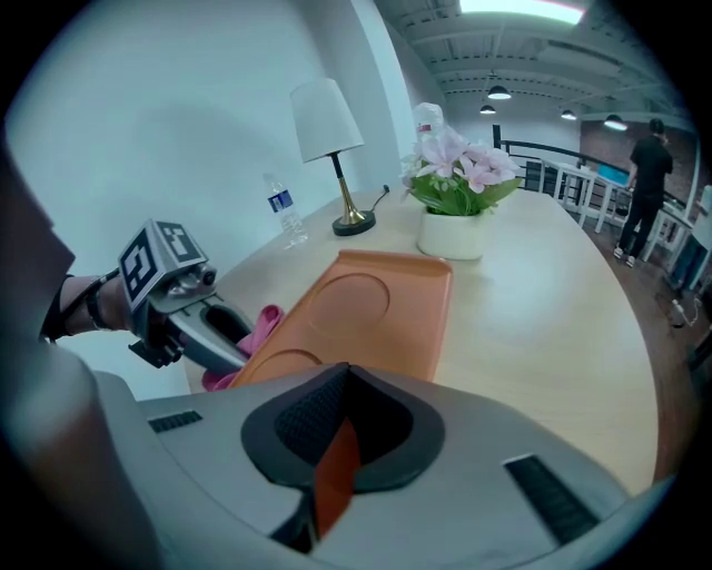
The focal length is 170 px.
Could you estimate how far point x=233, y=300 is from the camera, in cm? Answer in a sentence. The distance between the lens and point x=233, y=300 is 38.1 cm.
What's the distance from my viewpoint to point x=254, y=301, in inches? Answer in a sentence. Measured from the camera, point x=254, y=301 is 13.7 in away.
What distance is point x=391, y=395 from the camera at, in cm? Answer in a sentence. From where the picture was taken, point x=391, y=395 is about 6.9 cm away.
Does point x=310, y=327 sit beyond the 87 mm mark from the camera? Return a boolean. True
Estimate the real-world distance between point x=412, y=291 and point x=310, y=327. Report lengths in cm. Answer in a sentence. The distance separating point x=412, y=291 and point x=310, y=327 is roughly 10.0 cm.
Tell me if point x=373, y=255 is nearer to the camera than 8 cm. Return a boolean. False
